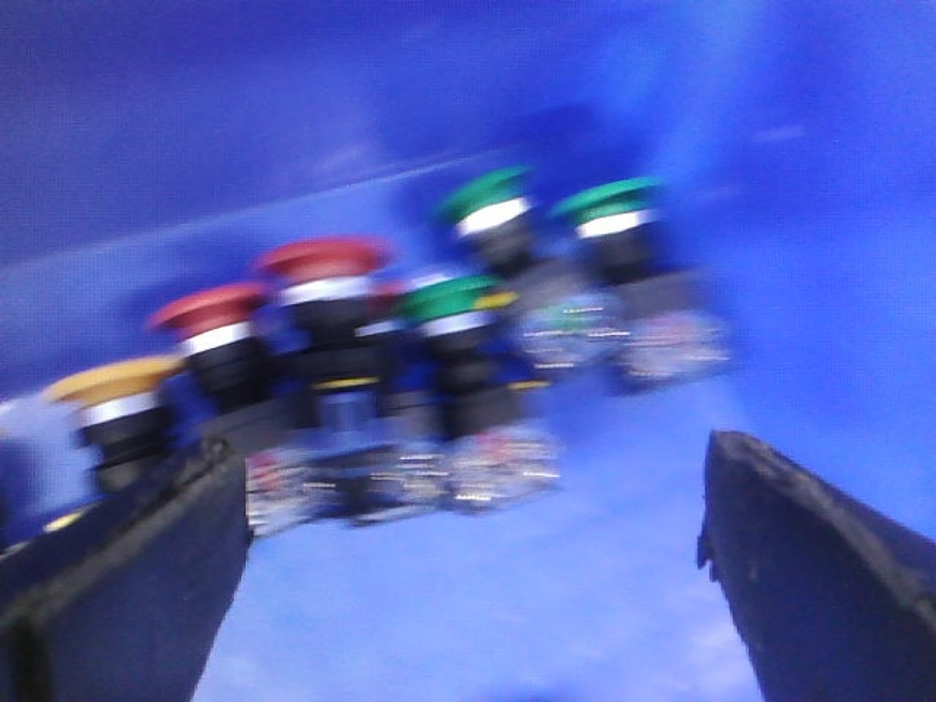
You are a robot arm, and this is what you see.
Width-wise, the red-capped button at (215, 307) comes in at 1.1 cm.
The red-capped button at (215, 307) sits 20.3 cm from the camera.
